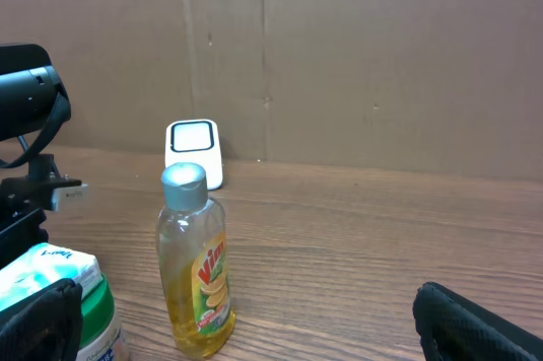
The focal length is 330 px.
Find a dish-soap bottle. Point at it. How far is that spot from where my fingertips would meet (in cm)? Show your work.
Where the fingertips would meet: pixel (257, 297), depth: about 9.5 cm
Dish-soap bottle: pixel (192, 243), depth: about 23.3 cm
Forward = object depth - fingertip depth = 23.3 - 9.5 = 13.8 cm
Right of the fingertips: about -4.6 cm
Down from the fingertips: about 1.3 cm
Straight-line distance = sqrt(forward^2 + right^2 + down^2) = sqrt(13.8^2 + (-4.6)^2 + 1.3^2) = 14.6 cm
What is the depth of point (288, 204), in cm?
50.1
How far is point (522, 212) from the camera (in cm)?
46.1
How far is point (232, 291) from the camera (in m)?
0.344
